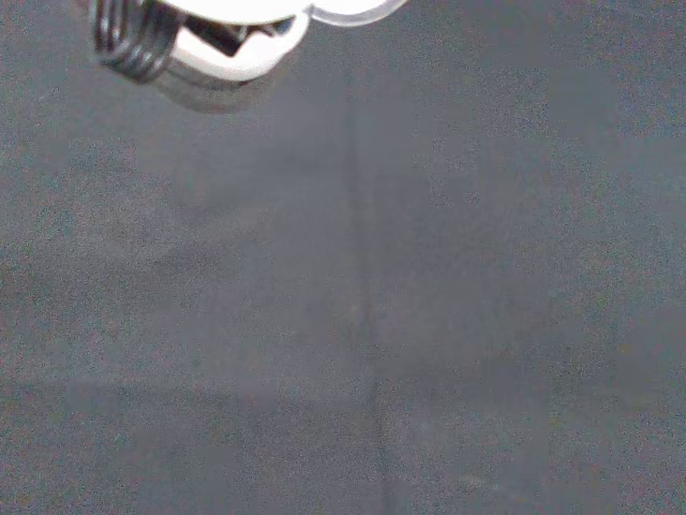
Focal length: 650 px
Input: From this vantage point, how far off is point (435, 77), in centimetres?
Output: 48.6 centimetres
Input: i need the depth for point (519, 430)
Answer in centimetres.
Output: 33.7 centimetres
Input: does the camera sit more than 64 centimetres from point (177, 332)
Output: No
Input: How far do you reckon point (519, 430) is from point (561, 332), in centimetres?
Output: 7.3 centimetres
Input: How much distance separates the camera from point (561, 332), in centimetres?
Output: 38.2 centimetres
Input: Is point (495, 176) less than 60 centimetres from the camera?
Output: Yes
